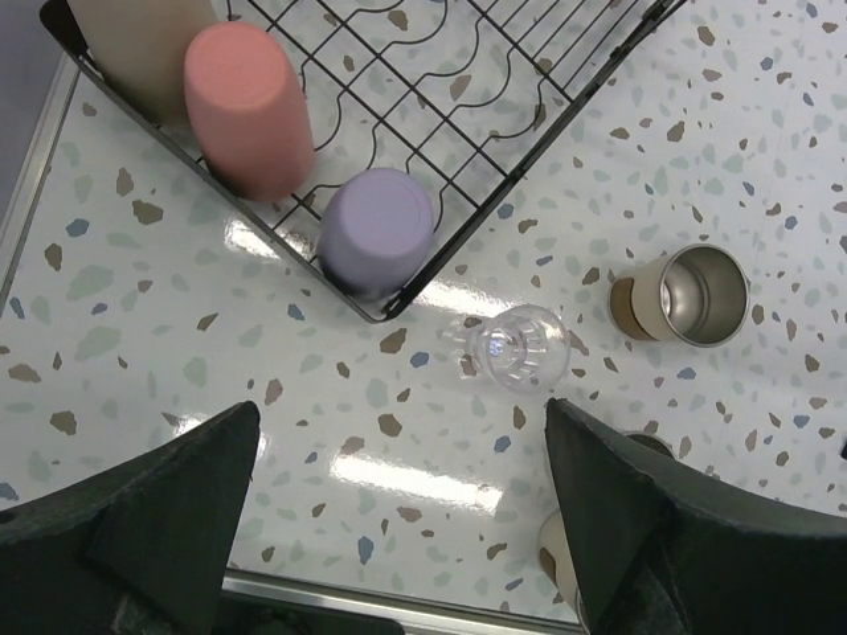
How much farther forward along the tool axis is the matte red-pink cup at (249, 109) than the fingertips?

Approximately 7.3 inches

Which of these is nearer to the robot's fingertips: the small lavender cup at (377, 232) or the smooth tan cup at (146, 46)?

The small lavender cup

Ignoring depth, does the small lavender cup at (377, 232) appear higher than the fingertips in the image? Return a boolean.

True

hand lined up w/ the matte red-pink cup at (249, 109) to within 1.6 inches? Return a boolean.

False

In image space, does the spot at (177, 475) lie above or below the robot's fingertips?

Below

